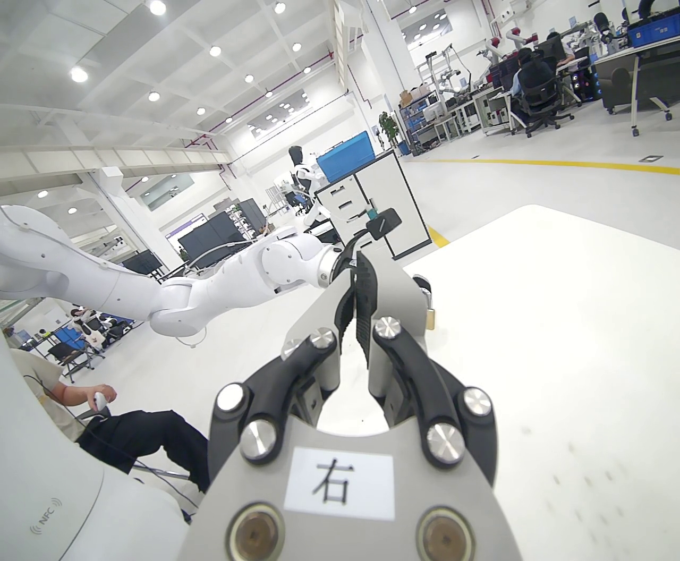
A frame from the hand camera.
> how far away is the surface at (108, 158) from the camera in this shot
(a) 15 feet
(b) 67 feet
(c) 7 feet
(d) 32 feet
(a)
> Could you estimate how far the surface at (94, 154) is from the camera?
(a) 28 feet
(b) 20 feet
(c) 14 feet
(c)
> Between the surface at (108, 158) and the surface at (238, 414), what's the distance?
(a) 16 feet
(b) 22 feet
(b)
